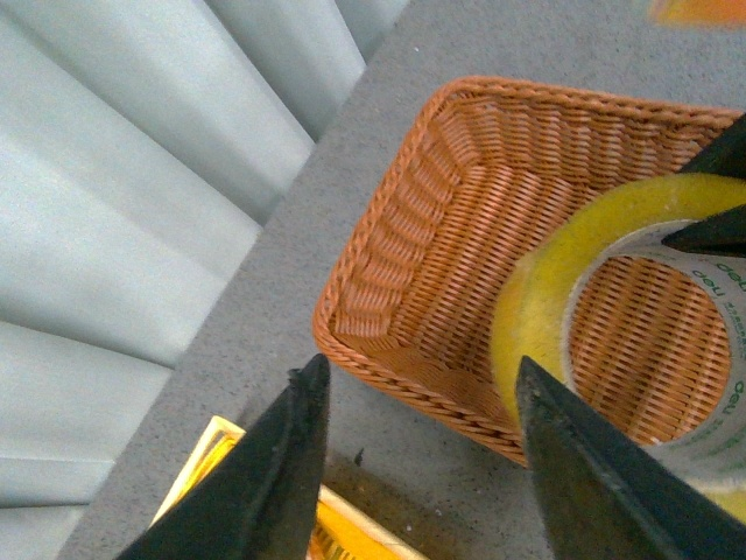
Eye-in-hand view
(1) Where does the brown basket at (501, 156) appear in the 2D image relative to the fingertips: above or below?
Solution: Above.
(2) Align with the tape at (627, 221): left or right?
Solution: Right.
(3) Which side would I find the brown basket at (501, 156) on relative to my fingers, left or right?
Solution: Right.
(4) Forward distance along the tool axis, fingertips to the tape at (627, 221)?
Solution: 5.6 centimetres.
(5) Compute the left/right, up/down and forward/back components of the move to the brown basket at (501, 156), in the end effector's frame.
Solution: Right 9.9 centimetres, then down 3.3 centimetres, then forward 31.1 centimetres.
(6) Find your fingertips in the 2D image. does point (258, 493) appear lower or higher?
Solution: Lower.
